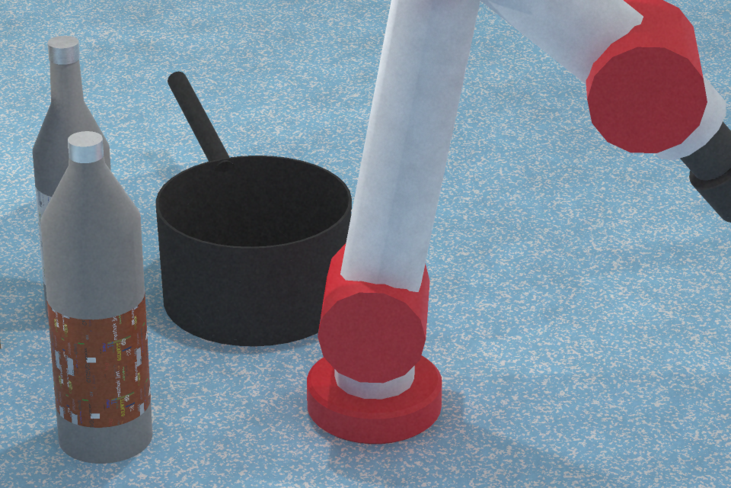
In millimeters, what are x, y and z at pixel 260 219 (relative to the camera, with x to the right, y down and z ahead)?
(-113, -27, 2221)

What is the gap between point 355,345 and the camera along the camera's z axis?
1.884 m

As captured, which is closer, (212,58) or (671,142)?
(671,142)

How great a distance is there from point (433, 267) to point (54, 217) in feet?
1.788

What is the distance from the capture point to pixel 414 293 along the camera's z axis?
1.889 m

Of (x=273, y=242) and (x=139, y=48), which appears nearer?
(x=273, y=242)

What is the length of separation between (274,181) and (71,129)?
0.893 feet

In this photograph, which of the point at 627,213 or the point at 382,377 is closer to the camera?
the point at 382,377

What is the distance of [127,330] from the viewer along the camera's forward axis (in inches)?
72.51

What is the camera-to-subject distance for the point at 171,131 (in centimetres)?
249.7

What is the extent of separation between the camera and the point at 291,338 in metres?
2.080

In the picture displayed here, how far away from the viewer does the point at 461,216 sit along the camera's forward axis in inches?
91.13

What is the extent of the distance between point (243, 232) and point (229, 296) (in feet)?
0.628

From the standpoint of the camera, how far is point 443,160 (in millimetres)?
1826

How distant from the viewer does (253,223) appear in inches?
87.55

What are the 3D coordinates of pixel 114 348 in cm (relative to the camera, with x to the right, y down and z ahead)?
(-22.4, 9.3, 184.2)

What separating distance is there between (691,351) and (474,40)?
790mm
